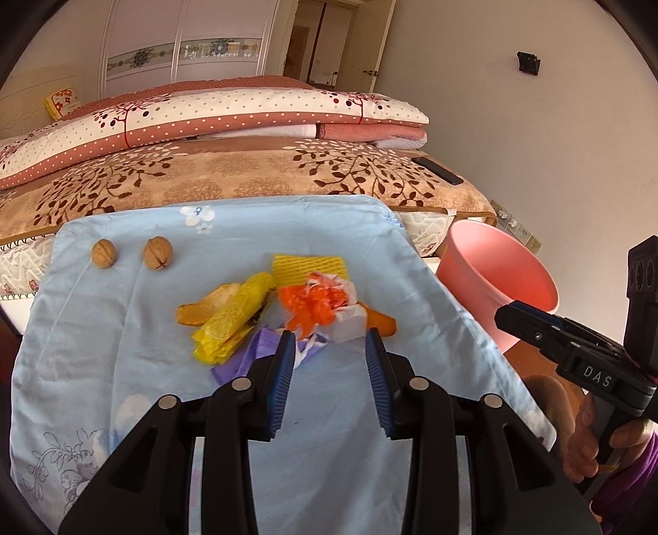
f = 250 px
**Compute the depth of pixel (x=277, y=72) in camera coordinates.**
The depth is 2202 millimetres.

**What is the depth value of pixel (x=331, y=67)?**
About 2647 millimetres.

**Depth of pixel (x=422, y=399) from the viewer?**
Roughly 67 millimetres from the viewpoint.

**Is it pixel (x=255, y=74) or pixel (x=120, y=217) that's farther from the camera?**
I'd go with pixel (x=255, y=74).

